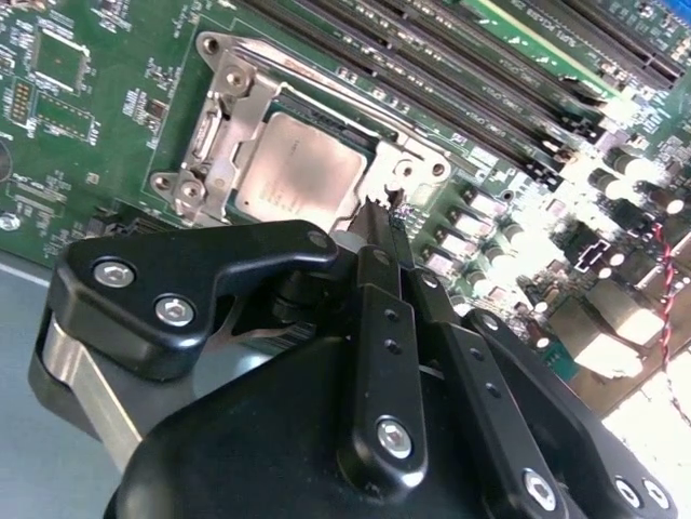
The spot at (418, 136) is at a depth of 6 inches.
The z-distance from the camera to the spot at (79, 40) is 6 inches.
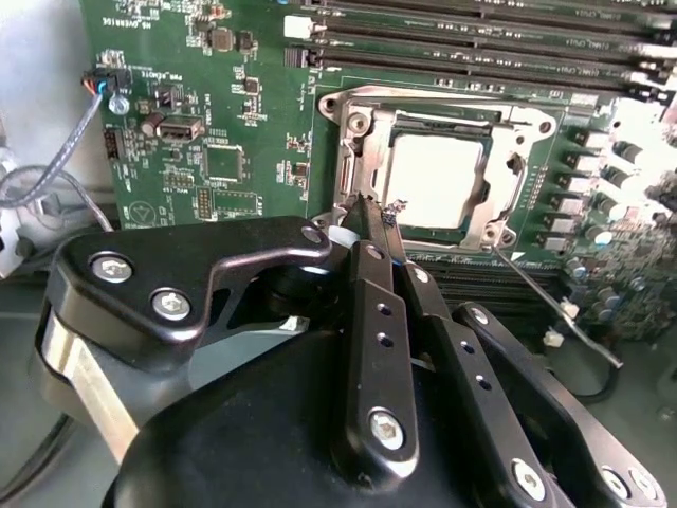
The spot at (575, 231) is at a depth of 8 inches.
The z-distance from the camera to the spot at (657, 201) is 8 inches.
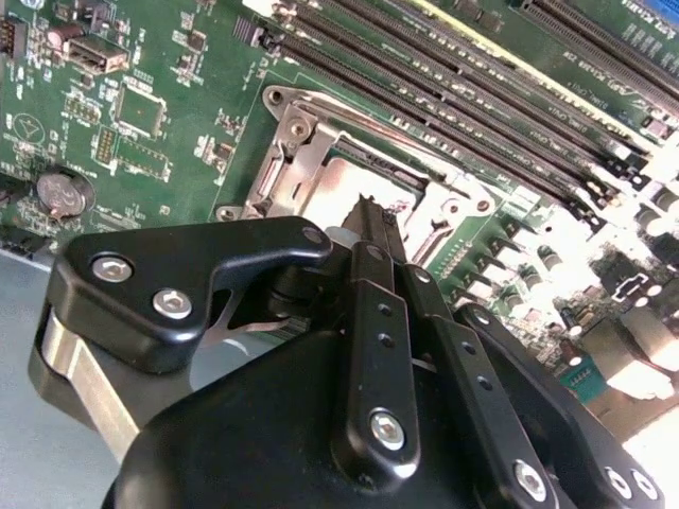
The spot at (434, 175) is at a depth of 7 inches.
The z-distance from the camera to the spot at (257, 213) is 7 inches.
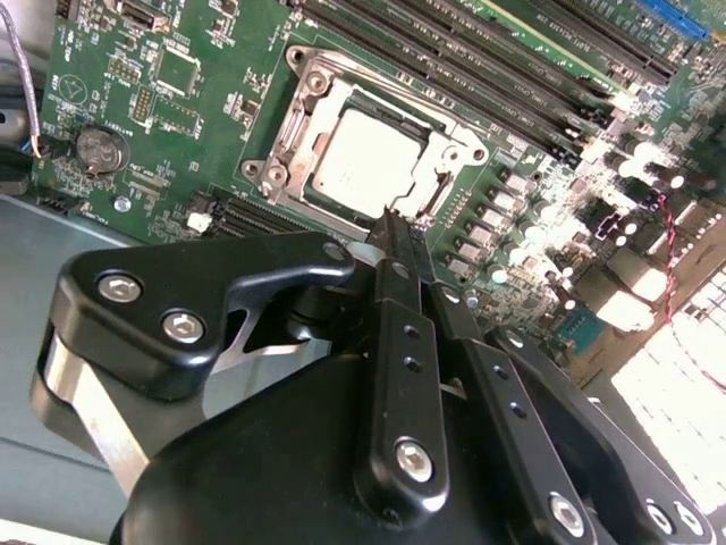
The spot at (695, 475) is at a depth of 7 inches.
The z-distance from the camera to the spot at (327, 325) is 4 inches.
